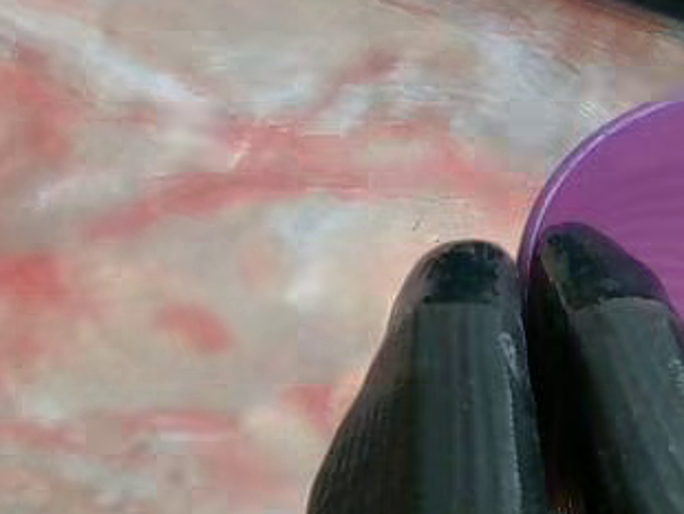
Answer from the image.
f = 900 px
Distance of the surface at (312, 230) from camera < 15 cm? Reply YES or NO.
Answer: NO
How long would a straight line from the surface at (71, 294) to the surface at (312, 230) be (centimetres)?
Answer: Approx. 9.7 cm
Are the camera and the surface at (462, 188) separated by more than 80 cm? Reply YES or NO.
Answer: NO
